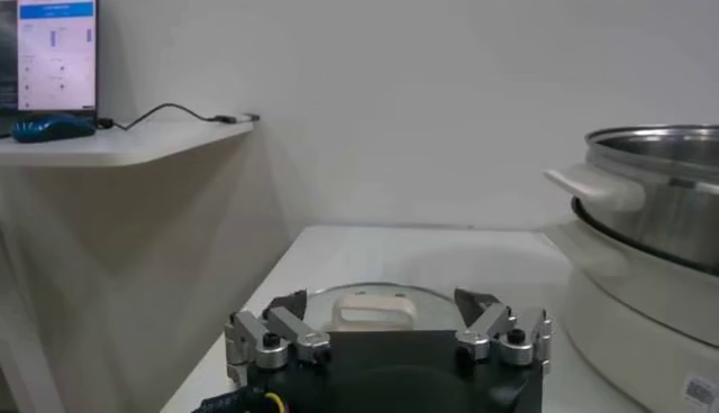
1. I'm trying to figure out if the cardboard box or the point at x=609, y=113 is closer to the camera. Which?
cardboard box not found
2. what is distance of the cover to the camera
~36.7 cm
